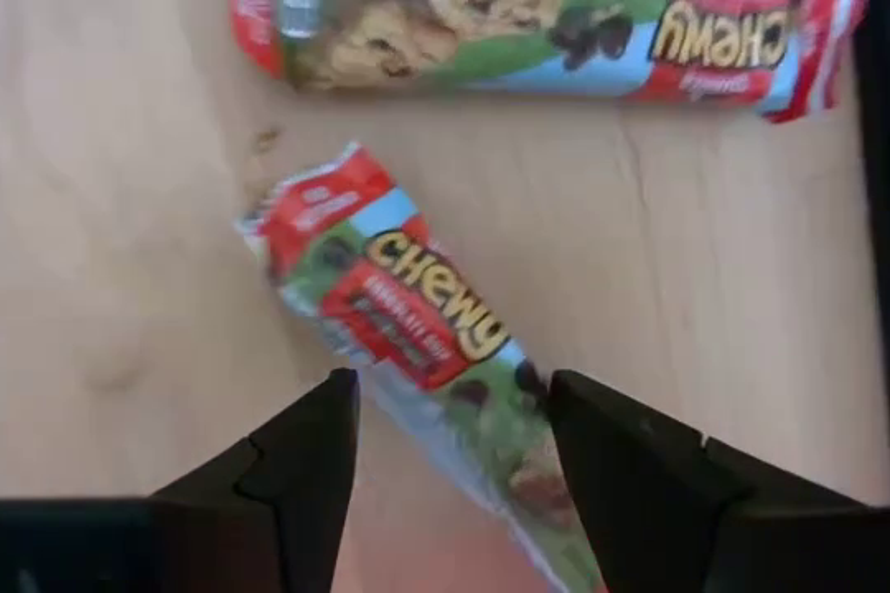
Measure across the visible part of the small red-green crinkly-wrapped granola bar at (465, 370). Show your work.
Physical size ~ 3.1 cm
Endpoints: (398, 421), (510, 337)
Size in the image = sqrt((510 - 398)**2 + (421 - 337)**2) = 140 px
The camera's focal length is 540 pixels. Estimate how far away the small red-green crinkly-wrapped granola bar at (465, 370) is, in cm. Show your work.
Depth = focal length * physical size / size in the image = 540 * 3.1 / 140 = 12.0 cm
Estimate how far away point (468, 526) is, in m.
0.145
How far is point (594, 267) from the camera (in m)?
0.138
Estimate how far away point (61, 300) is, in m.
0.125
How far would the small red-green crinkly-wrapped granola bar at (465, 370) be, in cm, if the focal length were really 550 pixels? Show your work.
Depth = focal length * physical size / size in the image = 550 * 3.1 / 140 = 12.2 cm
